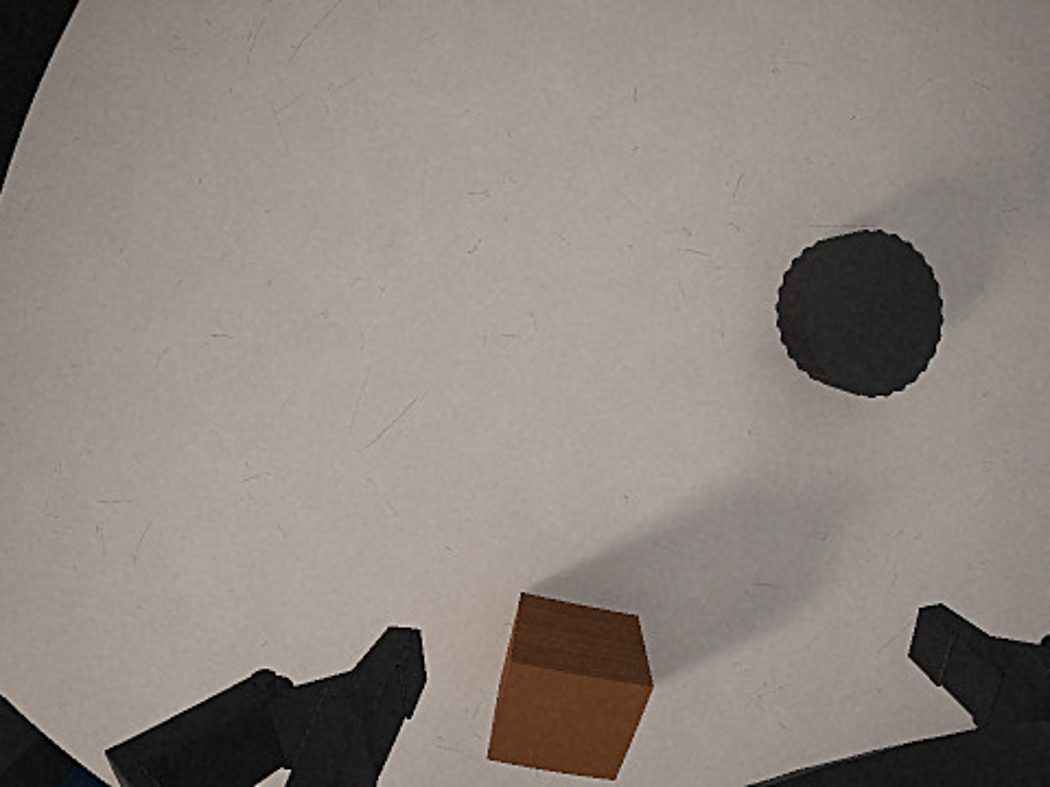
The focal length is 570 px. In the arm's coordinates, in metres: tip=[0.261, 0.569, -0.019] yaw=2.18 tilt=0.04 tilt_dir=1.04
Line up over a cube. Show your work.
Cube: pixel (569, 689)
Going straight down, the gripper lands at: (650, 547)
Error right in the picture ~ -0.024 m
Error up in the picture ~ -0.024 m
Picture right, in the arm's axes = (cos(yaw), sin(yaw)) = (cos(2.18), sin(2.18)) = (-0.572, 0.820)
Picture up, in the arm's axes = (-sin(yaw), cos(yaw)) = (-0.820, -0.572)
Move = error right * picture right + error up * picture up = -0.024 * (-0.572, 0.820) + (-0.024) * (-0.820, -0.572) = (0.033, -0.006) m
New position = tip + move = (0.261, 0.569) + (0.033, -0.006) = (0.294, 0.563) m
Distance to move = sqrt(0.033**2 + (-0.006)**2) = 0.034 m
Lined up already (within 0.02 m)? 0.034 >= 0.02, so no
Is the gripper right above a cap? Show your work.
Cap: pixel (860, 313)
Going straight down, the gripper lands at: (650, 547)
Error right in the picture ~ 0.051 m
Error up in the picture ~ 0.070 m
Picture right, in the arm's axes = (cos(yaw), sin(yaw)) = (cos(2.18), sin(2.18)) = (-0.572, 0.820)
Picture up, in the arm's axes = (-sin(yaw), cos(yaw)) = (-0.820, -0.572)
Move = error right * picture right + error up * picture up = 0.051 * (-0.572, 0.820) + 0.070 * (-0.820, -0.572) = (-0.087, 0.002) m
New position = tip + move = (0.261, 0.569) + (-0.087, 0.002) = (0.174, 0.571) m
Distance to move = sqrt((-0.087)**2 + 0.002**2) = 0.087 m
Lined up (within 0.02 m)? 0.087 >= 0.02, so no
